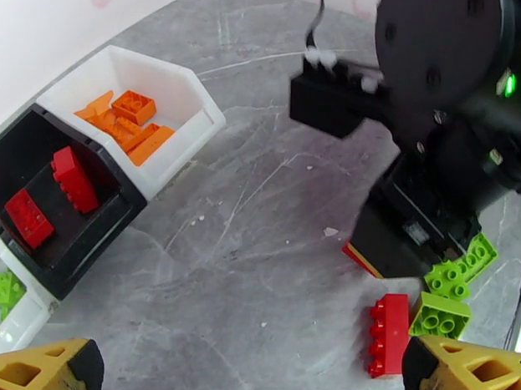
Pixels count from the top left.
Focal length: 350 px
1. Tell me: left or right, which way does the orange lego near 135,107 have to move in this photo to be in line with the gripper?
Right.
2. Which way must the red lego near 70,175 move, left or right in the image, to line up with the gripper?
Right.
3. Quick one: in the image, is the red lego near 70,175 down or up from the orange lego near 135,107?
Down.
